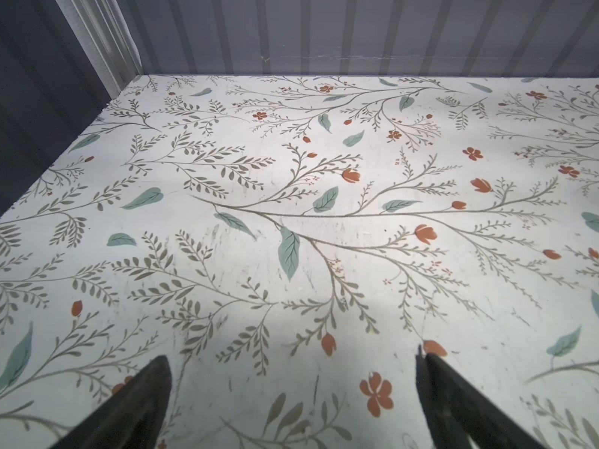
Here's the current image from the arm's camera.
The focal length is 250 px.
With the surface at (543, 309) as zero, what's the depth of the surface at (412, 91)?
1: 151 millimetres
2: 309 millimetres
1

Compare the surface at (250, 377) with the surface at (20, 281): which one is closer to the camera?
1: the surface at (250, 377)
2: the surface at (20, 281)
1

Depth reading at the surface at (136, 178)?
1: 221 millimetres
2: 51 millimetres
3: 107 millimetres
1

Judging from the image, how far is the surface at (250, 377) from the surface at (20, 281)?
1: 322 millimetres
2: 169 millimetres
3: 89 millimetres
2

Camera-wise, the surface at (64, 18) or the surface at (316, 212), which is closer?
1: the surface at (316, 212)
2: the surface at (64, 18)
1

